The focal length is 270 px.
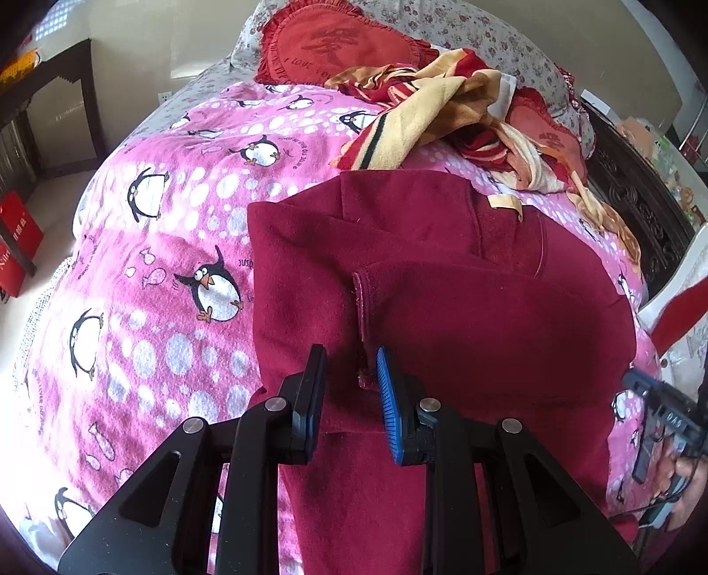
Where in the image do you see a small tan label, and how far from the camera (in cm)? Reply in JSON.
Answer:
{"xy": [504, 202], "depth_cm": 21.8}

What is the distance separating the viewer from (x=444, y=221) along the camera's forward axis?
0.197 m

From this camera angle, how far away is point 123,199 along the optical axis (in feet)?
0.598

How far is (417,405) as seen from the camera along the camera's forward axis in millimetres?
79

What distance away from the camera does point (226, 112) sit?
315 millimetres

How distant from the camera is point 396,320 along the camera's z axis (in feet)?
0.534

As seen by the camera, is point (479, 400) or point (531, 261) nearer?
point (479, 400)

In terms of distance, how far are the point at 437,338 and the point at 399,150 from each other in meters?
0.159

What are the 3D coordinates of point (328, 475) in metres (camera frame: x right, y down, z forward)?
(-0.012, 0.106, 0.129)

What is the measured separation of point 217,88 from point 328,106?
0.394 m

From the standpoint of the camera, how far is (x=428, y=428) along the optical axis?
7.3cm

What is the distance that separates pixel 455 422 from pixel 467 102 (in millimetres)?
304

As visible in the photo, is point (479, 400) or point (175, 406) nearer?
point (175, 406)

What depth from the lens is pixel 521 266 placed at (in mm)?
214

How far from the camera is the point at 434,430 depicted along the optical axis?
0.227ft

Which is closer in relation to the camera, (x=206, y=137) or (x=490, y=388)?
(x=490, y=388)

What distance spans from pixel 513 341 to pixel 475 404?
60mm

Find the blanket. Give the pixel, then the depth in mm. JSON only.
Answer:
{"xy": [146, 275], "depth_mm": 154}

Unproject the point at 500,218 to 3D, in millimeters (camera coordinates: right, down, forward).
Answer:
(135, -64, 212)
